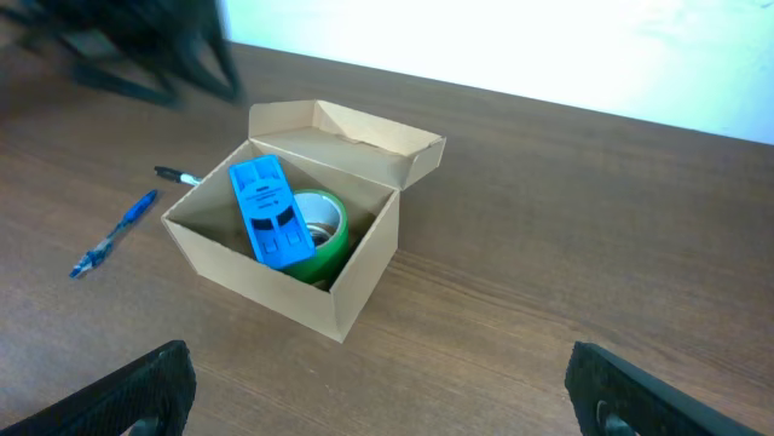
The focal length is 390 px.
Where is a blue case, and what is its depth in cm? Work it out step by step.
Pixel: (281, 237)
Endpoints: (244, 222), (295, 202)
Span in the image = √((295 - 244)² + (222 - 202)²) = 55 px
Real span ≈ 5.1 cm
Distance = focal length · real span / span in the image = 390 · 5.1 / 55 = 36.2 cm
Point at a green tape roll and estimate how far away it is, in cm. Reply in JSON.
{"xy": [321, 207], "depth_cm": 42.9}
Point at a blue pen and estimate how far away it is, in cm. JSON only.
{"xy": [98, 253], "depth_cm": 46.6}
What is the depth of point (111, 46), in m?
0.231
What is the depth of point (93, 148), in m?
0.601
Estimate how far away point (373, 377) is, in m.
0.376
